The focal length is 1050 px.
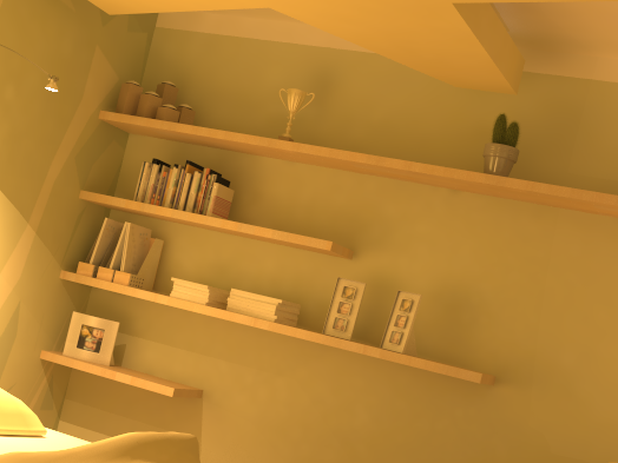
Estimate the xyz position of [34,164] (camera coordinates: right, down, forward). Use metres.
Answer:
(-1.24, -0.30, 4.67)

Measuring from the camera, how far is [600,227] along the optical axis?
4.46m

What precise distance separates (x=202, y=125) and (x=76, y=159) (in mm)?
656

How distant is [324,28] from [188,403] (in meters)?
1.93

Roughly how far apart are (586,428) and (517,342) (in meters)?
0.45

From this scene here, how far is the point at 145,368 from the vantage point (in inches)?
201

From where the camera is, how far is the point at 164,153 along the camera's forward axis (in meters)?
5.25

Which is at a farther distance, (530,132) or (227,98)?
(227,98)

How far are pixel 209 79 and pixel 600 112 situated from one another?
6.16 feet

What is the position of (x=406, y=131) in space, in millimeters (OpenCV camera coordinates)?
(439, -453, 4826)

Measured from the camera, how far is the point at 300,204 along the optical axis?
16.2 feet

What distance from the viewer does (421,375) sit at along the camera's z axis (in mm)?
4618

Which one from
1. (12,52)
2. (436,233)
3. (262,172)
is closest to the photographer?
(12,52)

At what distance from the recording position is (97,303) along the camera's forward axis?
17.2 ft

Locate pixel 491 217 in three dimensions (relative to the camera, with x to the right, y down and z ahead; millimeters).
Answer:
(791, -59, 4628)

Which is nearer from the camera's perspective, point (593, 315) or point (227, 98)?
point (593, 315)

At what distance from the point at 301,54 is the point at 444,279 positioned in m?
1.31

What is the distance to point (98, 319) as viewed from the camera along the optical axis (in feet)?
16.3

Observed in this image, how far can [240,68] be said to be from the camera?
518cm

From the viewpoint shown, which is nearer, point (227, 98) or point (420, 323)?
point (420, 323)

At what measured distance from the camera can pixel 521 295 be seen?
453 centimetres

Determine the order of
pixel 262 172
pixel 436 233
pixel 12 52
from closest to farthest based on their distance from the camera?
pixel 12 52 → pixel 436 233 → pixel 262 172

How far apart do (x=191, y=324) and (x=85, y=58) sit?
136 cm
